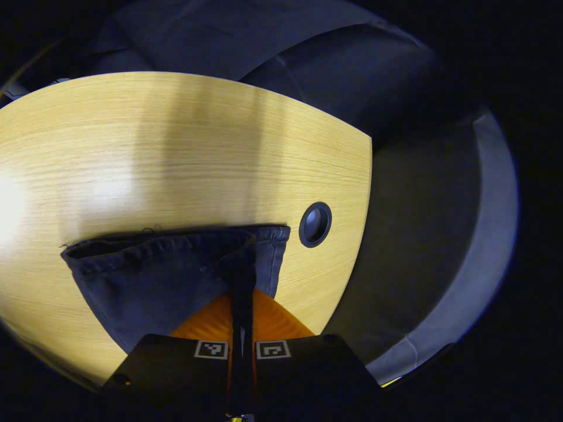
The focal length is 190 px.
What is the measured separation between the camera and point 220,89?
0.12m

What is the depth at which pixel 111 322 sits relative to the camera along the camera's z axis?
7.9cm

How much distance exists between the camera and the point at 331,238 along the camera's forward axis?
25.3cm

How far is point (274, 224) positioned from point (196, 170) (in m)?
0.09

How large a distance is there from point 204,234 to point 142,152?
8.3 centimetres

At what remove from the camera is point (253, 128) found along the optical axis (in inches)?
5.73

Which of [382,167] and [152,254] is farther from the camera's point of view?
[382,167]

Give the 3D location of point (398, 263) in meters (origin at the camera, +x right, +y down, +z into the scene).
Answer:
(0.176, 0.083, 0.227)

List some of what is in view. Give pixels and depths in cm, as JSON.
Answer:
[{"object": "cuffs", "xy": [166, 269], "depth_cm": 11.3}, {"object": "wooden table", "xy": [136, 152], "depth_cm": 9.2}]

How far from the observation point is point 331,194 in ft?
0.76

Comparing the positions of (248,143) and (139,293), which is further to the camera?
(248,143)

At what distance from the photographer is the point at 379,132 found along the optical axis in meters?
0.26

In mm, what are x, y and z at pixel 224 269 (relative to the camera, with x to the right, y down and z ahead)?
(-44, 54, 138)

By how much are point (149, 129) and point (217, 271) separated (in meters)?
0.13

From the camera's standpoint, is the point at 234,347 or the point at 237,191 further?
the point at 237,191

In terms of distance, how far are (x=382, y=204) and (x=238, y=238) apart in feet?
0.76

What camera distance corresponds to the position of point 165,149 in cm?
10.5

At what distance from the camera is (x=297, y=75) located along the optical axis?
306 mm
